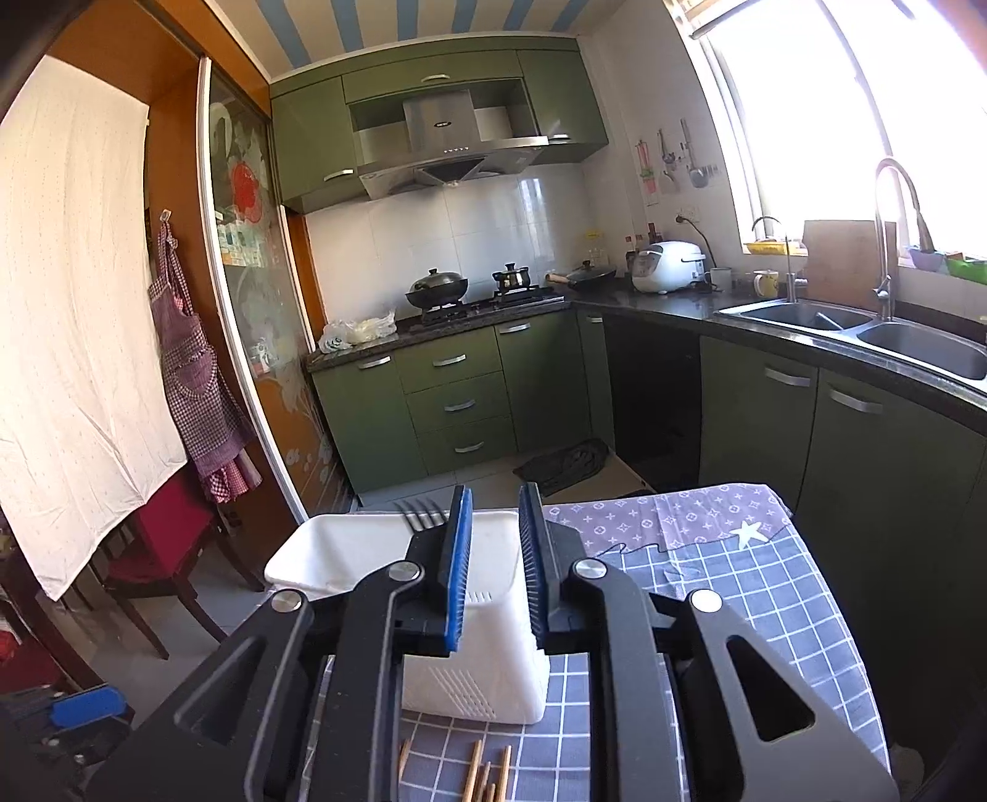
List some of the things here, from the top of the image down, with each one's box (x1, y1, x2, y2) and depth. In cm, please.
1. stainless steel range hood: [358, 90, 548, 199], 159.3 cm
2. checkered apron: [149, 221, 255, 482], 100.3 cm
3. white rice cooker: [631, 241, 704, 294], 132.9 cm
4. small cooking pot: [492, 263, 531, 293], 187.8 cm
5. small cooking pot: [406, 268, 468, 310], 174.6 cm
6. white plastic basket: [265, 510, 549, 724], 15.8 cm

